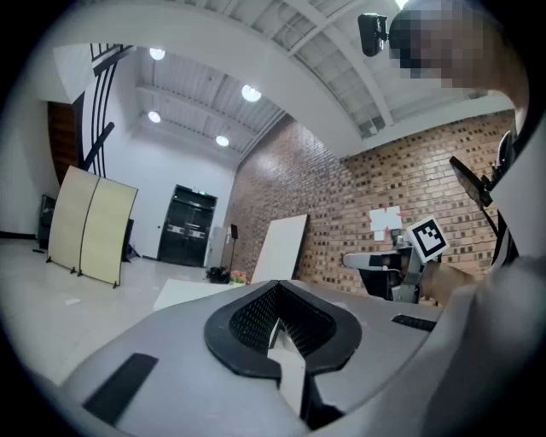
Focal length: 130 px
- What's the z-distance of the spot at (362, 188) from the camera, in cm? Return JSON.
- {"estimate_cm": 129.7}
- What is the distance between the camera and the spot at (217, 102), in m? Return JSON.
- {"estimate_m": 3.705}
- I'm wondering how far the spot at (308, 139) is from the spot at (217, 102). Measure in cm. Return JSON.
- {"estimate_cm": 424.9}
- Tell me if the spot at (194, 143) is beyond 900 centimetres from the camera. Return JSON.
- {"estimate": false}
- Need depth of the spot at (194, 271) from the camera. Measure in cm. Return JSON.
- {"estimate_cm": 411.8}
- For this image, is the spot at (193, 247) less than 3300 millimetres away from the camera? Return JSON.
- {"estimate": false}
